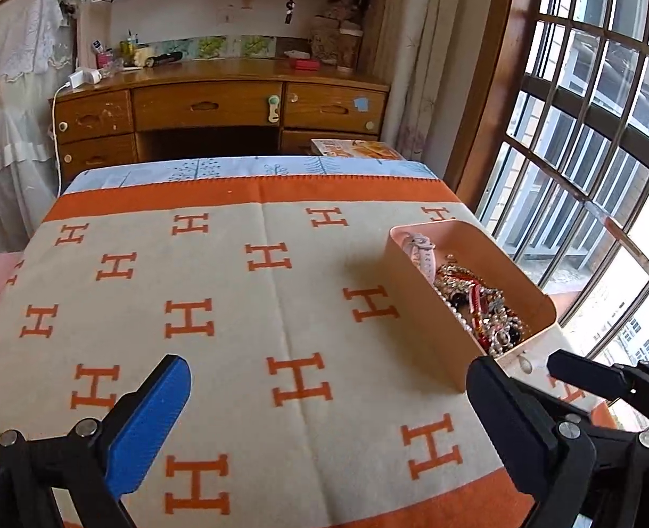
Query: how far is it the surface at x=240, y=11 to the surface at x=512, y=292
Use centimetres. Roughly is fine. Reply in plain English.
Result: I'd say 147 cm.
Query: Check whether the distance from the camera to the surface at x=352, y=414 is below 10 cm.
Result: no
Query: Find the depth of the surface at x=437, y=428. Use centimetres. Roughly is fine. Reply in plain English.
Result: It's roughly 22 cm from the lens.
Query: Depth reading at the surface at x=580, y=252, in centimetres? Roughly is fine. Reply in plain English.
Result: About 140 cm from the camera.
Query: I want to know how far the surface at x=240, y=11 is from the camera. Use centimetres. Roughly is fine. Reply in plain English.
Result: About 108 cm.
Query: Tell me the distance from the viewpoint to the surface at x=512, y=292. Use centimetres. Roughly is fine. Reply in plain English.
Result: It's about 32 cm away.
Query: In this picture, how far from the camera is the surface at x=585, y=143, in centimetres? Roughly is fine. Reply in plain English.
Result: 53 cm, roughly.
